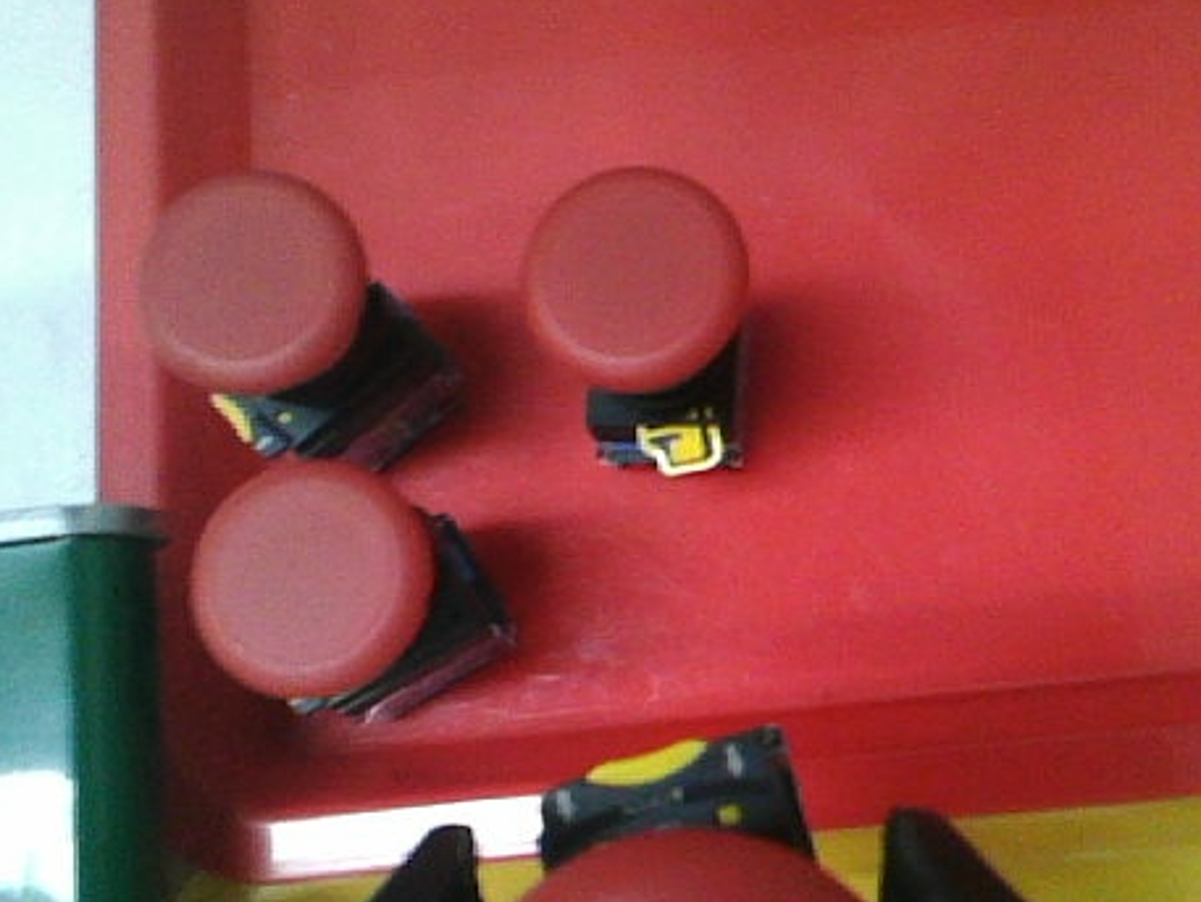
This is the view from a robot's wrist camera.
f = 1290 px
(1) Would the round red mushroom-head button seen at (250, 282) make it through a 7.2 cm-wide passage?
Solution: Yes.
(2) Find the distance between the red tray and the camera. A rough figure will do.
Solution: About 28 cm.
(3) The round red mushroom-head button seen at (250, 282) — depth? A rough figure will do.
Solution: About 21 cm.
